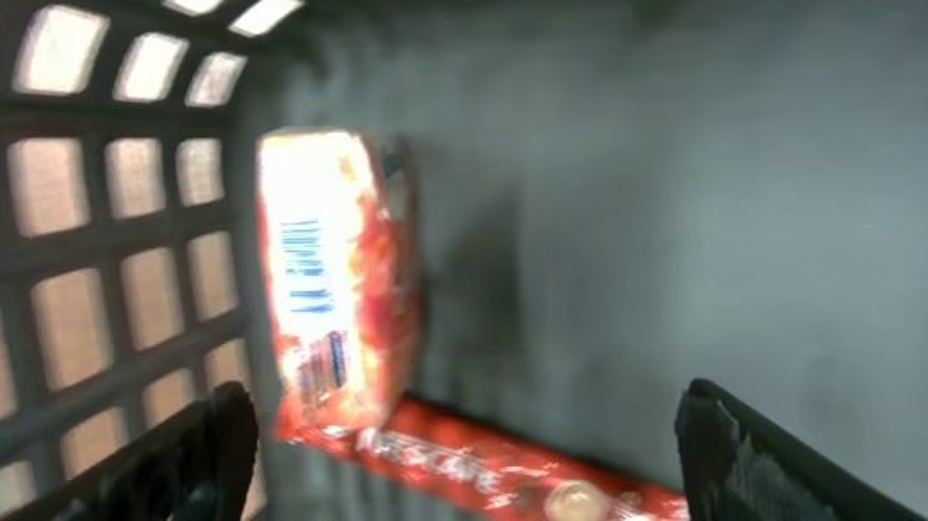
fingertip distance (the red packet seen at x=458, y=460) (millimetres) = 95
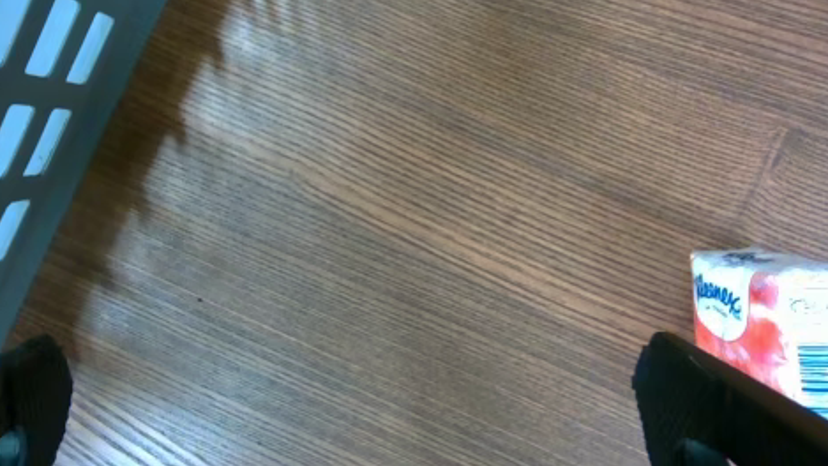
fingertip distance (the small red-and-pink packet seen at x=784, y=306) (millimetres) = 142
